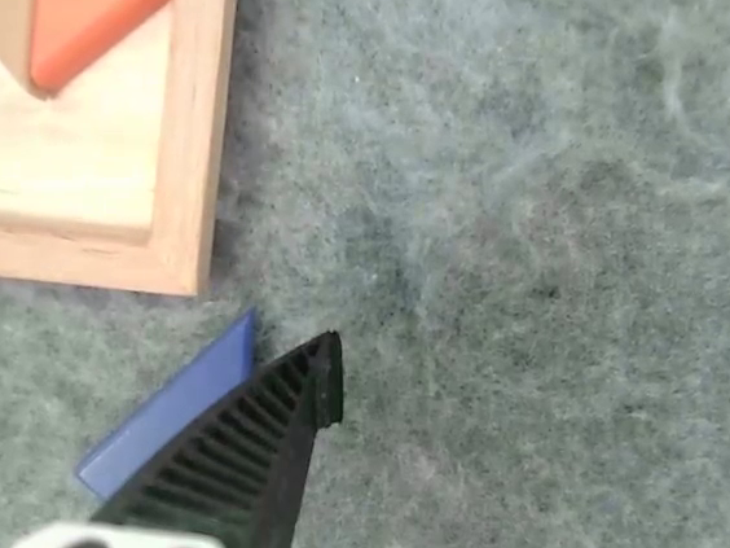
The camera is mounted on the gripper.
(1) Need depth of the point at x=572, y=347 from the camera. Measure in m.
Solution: 0.140 meters from the camera.
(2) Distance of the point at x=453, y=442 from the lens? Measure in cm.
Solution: The depth is 13.9 centimeters.
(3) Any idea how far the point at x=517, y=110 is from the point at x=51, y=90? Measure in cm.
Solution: Around 10.1 centimeters, point to point.
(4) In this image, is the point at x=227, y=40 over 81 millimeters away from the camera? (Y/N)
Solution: Y
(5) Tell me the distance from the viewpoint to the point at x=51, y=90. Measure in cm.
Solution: The point at x=51, y=90 sits about 12.2 centimeters away.
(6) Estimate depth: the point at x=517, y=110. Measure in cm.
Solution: Approximately 13.4 centimeters.
